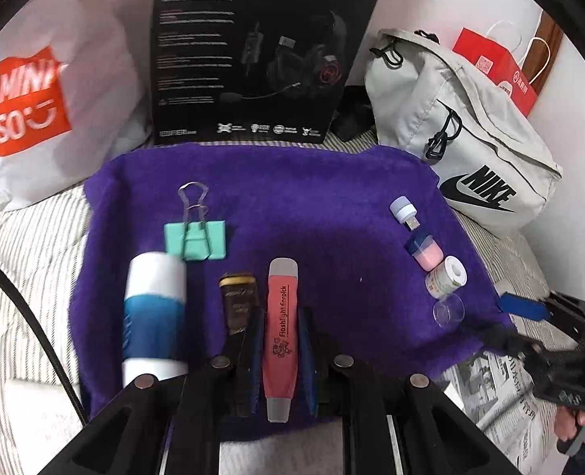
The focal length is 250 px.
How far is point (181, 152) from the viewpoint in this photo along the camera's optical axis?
0.607 feet

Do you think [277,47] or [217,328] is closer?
[217,328]

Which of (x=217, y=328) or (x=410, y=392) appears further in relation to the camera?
(x=217, y=328)

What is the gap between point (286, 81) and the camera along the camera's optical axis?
0.737 ft

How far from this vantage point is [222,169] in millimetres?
202

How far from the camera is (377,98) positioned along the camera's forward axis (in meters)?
0.290

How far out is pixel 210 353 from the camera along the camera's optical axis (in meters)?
0.132

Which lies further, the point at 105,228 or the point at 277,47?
the point at 277,47

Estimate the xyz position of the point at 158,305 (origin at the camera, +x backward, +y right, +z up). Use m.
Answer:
(-0.111, -0.069, -0.034)

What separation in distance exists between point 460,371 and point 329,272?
0.527ft

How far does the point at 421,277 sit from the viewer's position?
211 mm

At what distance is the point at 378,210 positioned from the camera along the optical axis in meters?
0.249

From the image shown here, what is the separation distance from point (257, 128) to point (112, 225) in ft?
0.626

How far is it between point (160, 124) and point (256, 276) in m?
0.193

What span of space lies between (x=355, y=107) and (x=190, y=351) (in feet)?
1.235

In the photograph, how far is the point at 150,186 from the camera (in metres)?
0.178

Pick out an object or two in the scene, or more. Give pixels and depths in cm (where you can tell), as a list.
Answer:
- white Miniso bag (41,103)
- pink flashlight earpick pen (281,333): 11.1 cm
- dark gold-capped stick (238,305): 14.7 cm
- black headset box (259,54): 19.1 cm
- purple towel (324,212): 22.6 cm
- teal binder clip (197,238): 16.2 cm

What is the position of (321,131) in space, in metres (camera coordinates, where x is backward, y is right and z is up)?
(-0.293, 0.038, 0.135)
